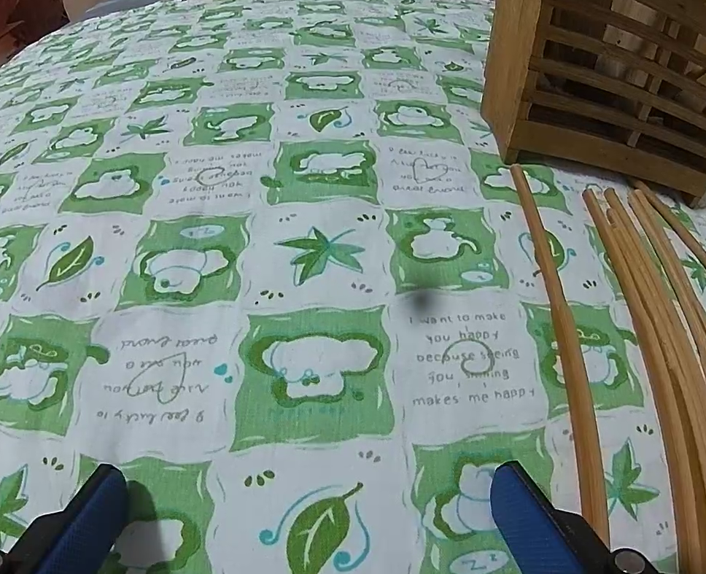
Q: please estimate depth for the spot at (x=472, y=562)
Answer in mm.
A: 96mm
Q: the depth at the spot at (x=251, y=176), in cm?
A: 18.5cm
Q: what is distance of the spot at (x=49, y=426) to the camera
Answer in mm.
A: 107mm
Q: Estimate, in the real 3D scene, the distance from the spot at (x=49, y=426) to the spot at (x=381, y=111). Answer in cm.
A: 21.1cm
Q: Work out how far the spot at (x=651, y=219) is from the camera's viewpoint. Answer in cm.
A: 19.3cm
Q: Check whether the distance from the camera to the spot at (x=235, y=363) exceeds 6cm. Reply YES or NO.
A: YES
